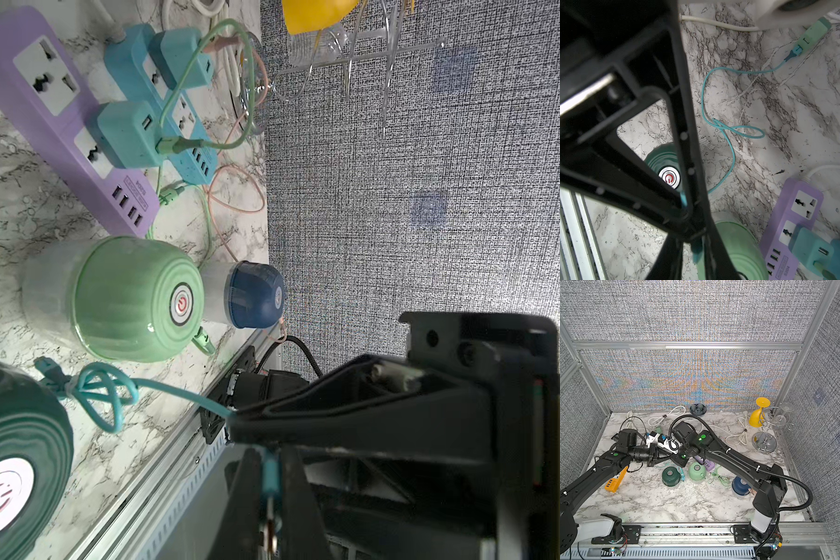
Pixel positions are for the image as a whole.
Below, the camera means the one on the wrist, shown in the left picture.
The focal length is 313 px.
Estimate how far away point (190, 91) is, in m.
0.40
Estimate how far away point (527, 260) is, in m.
0.61
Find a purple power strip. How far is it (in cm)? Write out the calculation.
Position in the image: (31, 111)
Edge pixels: (34, 149), (95, 97)
Span in the image = √((95 − 34)² + (149 − 97)²) = 80 px
Real span ≈ 5.6 cm
Depth = focal length × real span / span in the image = 313 × 5.6 / 80 = 21.9 cm
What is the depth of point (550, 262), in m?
0.60
